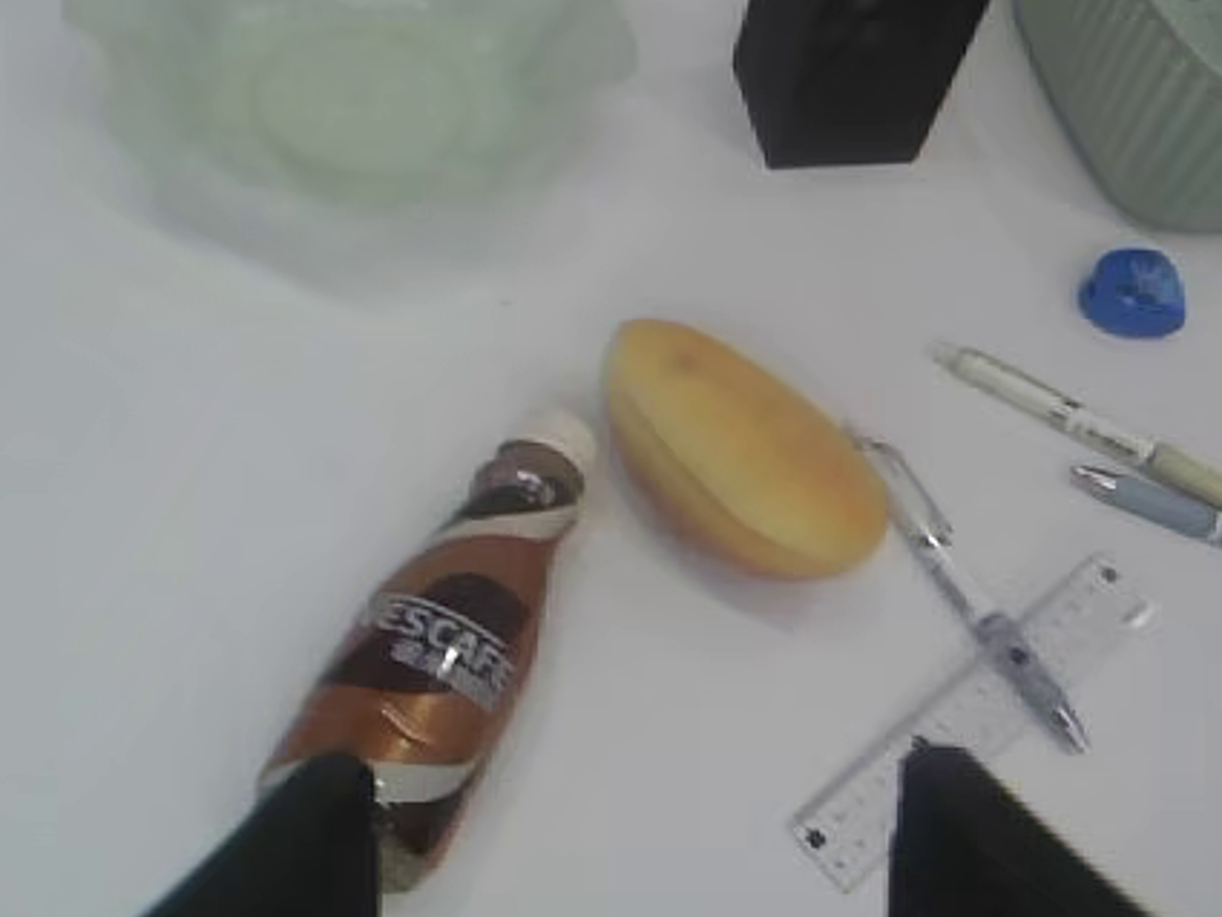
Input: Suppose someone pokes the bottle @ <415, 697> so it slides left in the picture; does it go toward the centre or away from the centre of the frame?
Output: Away from the centre
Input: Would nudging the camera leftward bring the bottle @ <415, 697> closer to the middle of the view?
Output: Yes
